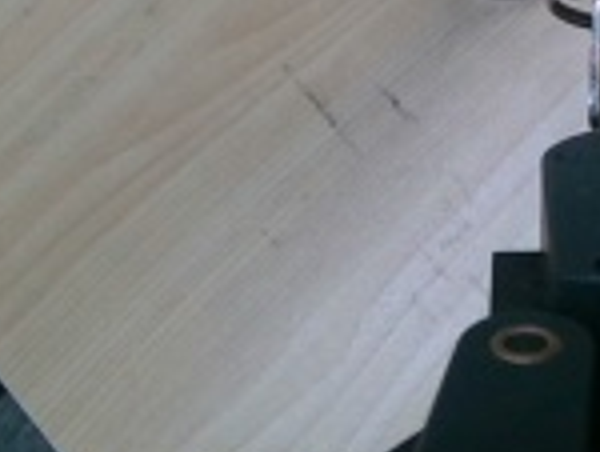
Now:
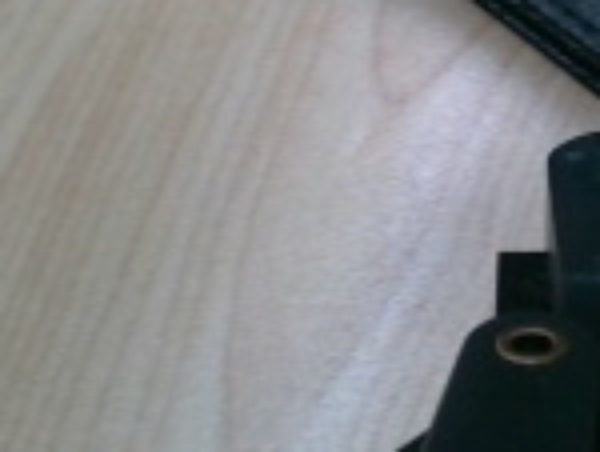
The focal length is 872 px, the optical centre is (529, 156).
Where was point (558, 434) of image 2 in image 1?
on the gripper
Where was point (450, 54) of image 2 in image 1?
out of view
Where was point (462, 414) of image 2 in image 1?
on the gripper
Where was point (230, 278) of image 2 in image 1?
out of view
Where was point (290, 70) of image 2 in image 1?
out of view
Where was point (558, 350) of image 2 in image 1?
on the gripper
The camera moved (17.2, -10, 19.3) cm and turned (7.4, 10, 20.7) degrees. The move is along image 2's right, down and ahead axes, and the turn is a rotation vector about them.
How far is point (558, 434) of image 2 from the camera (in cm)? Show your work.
Match in image 1: it moves with the camera, so can't triangulate
Estimated depth ~ 6.3 cm
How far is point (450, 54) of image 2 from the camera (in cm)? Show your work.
Match in image 1: out of view, so can't triangulate
Estimated depth ~ 12.5 cm
